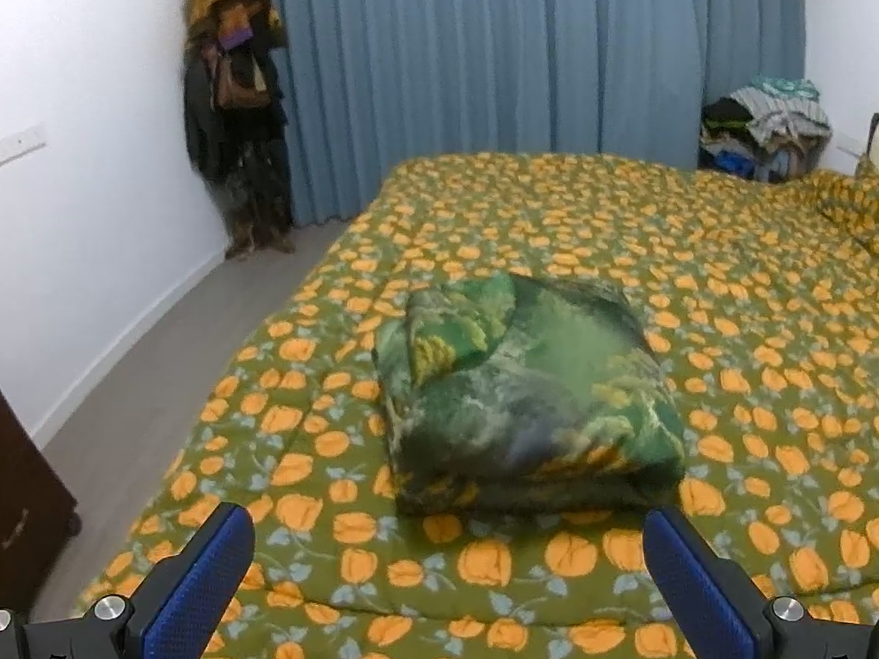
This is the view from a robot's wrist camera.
Which border of the frame, left or right, lies furthest from the rack at (237,96)?
=> right
Which way should a virtual pan shift the view, right or left, so that the rack at (237,96) drifts toward the centre?
=> left
